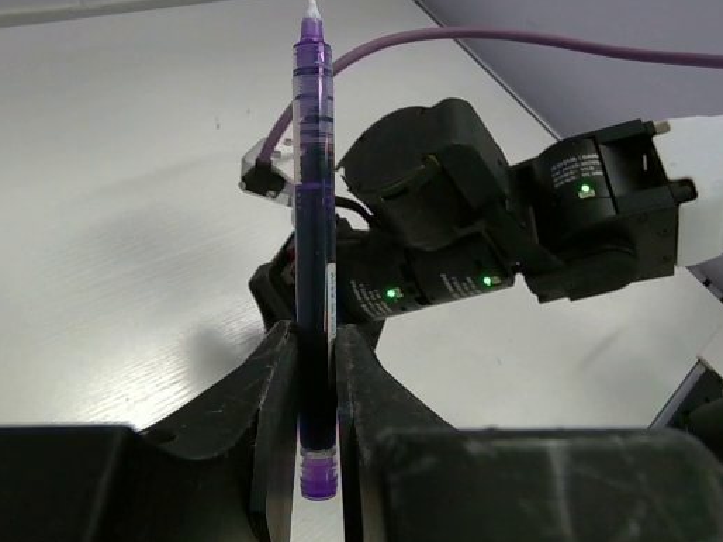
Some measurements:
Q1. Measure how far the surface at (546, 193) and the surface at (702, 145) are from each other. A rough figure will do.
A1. 8 centimetres

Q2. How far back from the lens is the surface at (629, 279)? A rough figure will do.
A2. 29 centimetres

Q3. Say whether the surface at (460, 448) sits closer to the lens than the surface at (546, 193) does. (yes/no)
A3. yes

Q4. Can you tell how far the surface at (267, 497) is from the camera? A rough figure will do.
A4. 8 centimetres

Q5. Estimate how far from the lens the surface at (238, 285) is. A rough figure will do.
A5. 47 centimetres

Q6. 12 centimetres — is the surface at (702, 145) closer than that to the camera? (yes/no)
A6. no

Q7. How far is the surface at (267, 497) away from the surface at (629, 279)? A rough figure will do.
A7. 26 centimetres

